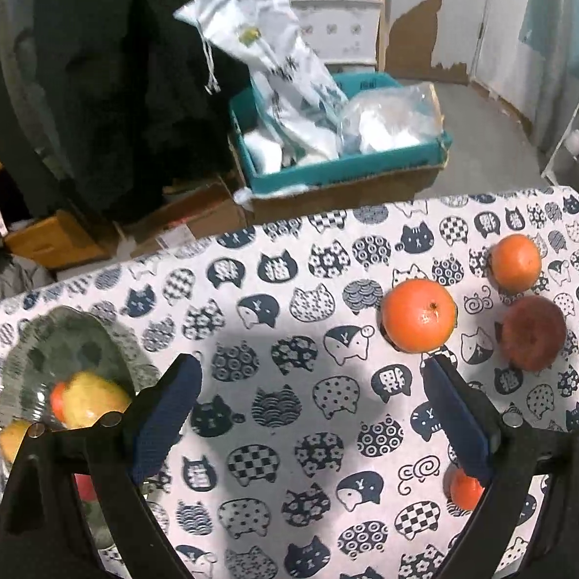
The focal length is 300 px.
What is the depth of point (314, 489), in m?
0.192
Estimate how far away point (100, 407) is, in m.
0.178
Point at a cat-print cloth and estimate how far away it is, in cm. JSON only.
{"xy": [311, 458], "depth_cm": 20.7}
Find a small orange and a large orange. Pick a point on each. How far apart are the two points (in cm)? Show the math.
Small orange: pixel (466, 491), depth ≈ 16.3 cm
Large orange: pixel (417, 310), depth ≈ 23.0 cm
Difference across the image ≈ 14.4 cm
Depth difference = 23.0 − 16.3 = 6.7 cm
Distance = √(difference across the image² + depth difference²) = √(14.4² + 6.7²) = 15.9 cm
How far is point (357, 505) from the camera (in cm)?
18.6
